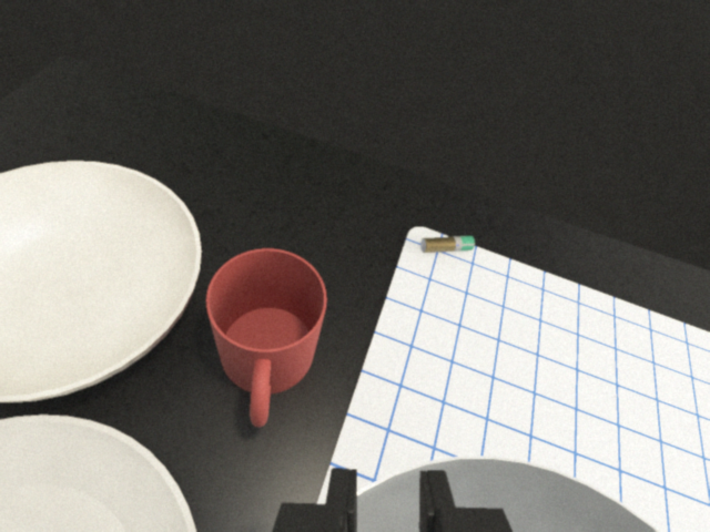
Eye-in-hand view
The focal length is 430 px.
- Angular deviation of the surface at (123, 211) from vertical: 48°
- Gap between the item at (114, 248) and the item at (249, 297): 20 mm
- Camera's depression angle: 55°
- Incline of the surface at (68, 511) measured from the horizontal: 0°
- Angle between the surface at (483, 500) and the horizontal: 82°
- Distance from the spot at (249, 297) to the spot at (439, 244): 183 mm
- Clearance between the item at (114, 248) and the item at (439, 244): 198 mm
